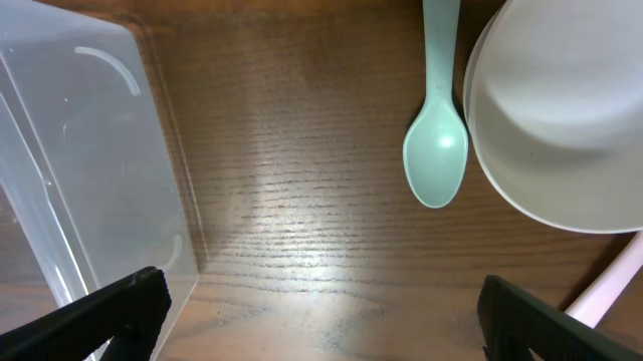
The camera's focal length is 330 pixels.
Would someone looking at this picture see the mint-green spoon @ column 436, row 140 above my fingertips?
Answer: Yes.
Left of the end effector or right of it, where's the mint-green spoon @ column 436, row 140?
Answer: Right!
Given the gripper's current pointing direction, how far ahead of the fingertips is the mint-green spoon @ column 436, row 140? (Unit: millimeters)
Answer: Close to 90 mm.
